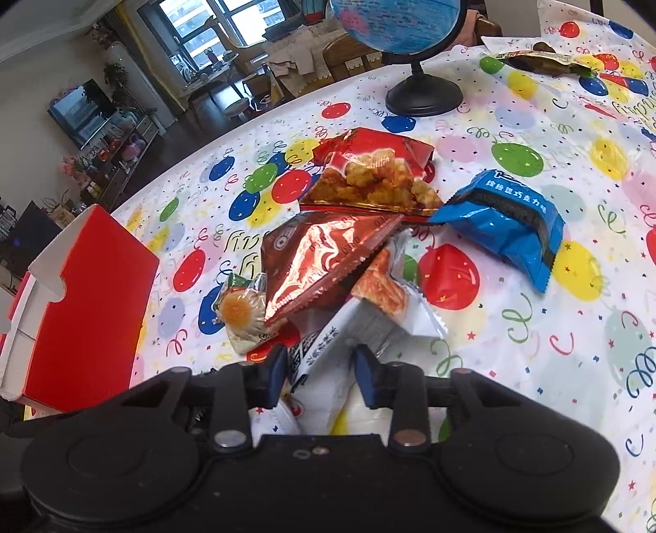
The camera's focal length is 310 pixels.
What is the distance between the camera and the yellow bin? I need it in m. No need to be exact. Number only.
no yellow bin in view
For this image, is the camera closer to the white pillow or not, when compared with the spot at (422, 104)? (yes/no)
no white pillow in this image
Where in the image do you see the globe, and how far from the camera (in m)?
(404, 24), 0.20 m
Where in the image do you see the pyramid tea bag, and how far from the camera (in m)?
pyramid tea bag not found
